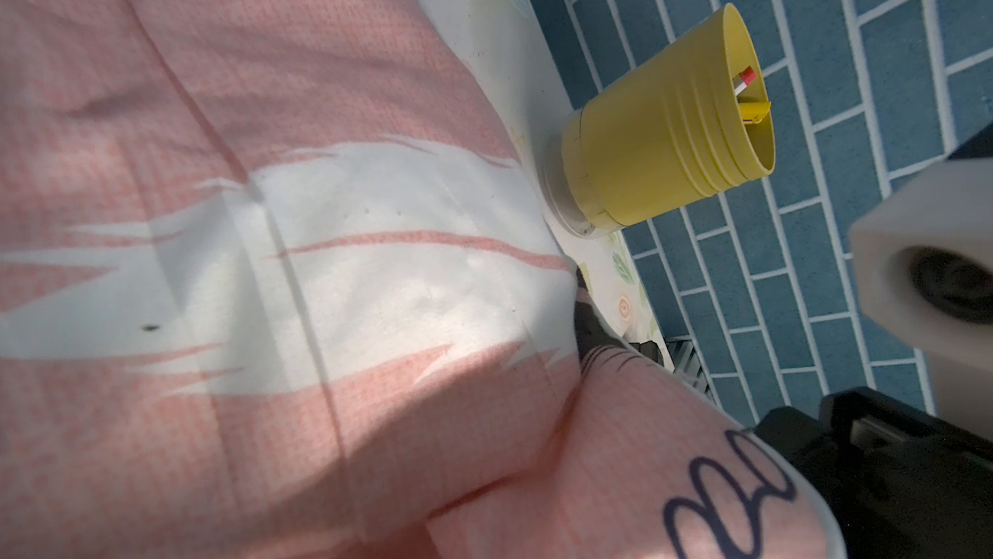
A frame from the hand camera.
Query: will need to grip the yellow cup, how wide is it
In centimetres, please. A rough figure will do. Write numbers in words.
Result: Eleven centimetres.
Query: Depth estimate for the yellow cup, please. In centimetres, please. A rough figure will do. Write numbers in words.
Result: Thirty-two centimetres.
